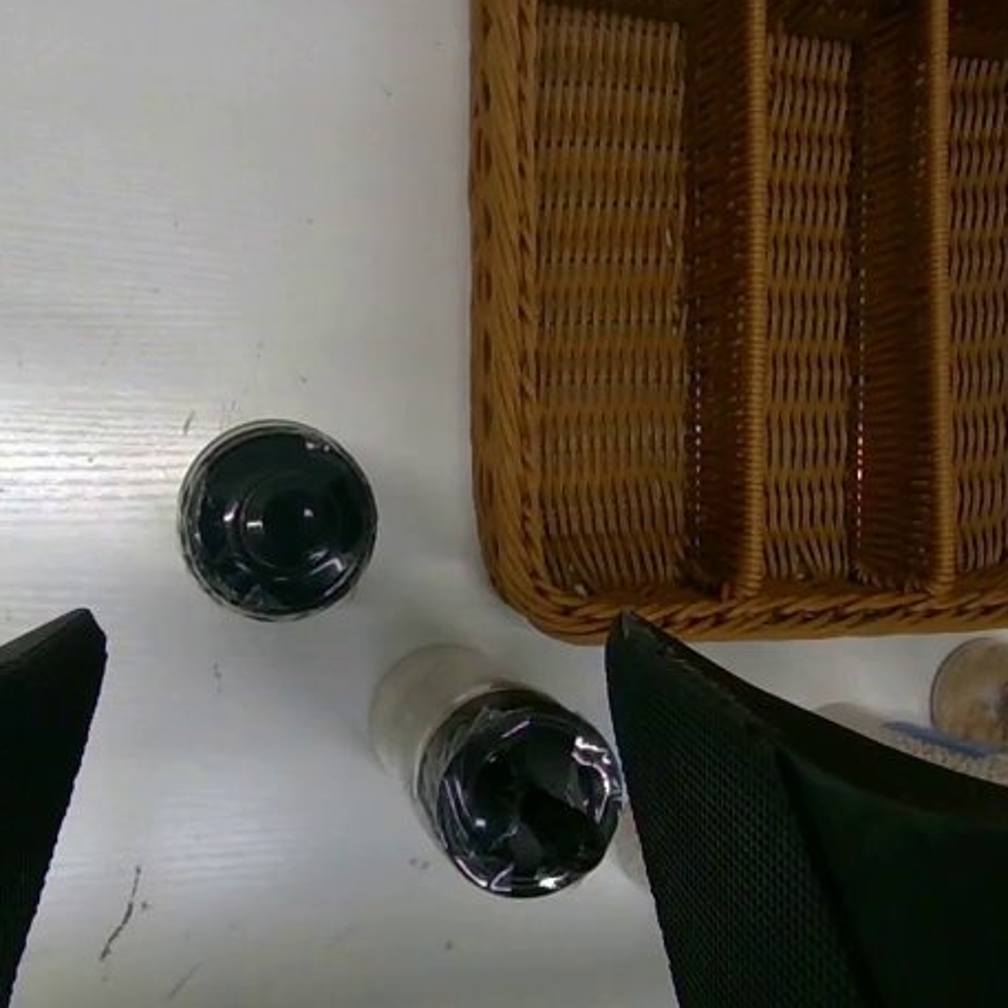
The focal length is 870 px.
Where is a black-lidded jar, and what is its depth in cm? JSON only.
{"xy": [279, 517], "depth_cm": 23.6}
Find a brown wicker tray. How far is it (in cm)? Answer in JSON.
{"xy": [784, 217], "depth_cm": 39.0}
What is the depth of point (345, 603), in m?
0.36
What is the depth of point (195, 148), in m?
0.35
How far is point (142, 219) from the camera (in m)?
0.34
